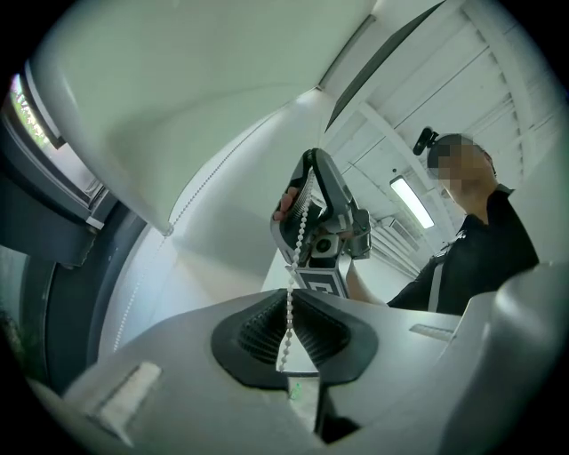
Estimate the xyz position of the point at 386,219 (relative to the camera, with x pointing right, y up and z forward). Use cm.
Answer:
(175.5, 11.5, 198.5)

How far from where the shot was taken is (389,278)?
2.521 meters

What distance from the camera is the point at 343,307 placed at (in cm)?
7.3

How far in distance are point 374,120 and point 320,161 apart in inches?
57.18

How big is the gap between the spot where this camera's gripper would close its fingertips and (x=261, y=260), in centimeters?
12.3

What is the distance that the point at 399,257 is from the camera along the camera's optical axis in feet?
7.748

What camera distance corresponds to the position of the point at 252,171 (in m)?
0.281

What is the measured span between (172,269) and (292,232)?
0.634 feet

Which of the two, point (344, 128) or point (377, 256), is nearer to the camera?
point (344, 128)

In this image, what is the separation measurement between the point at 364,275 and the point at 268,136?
277.5cm

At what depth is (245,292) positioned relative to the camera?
7.77 inches

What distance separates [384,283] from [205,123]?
3555mm

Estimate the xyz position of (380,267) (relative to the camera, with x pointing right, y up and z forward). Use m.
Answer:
(2.093, -0.902, 2.504)

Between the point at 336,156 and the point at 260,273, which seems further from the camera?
the point at 336,156

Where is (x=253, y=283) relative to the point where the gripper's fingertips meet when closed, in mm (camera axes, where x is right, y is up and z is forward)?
(-57, -42, 97)

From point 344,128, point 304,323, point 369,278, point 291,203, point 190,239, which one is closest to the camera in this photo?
point 304,323

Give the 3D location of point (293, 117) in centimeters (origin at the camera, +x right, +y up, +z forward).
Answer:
(3.8, 42.0, 43.9)

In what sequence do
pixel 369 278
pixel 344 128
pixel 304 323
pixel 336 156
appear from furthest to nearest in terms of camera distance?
pixel 369 278
pixel 336 156
pixel 344 128
pixel 304 323

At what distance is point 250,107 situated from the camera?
314 mm

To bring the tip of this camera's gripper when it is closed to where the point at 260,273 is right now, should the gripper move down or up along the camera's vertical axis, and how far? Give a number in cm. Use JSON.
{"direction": "down", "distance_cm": 2.6}

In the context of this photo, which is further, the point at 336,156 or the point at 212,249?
the point at 336,156

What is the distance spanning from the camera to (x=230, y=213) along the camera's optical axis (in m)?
0.232

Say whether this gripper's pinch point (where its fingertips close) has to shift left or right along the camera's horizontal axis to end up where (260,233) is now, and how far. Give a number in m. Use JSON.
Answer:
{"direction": "left", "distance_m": 0.049}

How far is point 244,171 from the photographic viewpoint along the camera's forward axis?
27.4 centimetres

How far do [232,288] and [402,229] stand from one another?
2751 millimetres

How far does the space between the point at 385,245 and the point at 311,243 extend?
112.99 inches

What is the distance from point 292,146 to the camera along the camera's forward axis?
1.192 feet
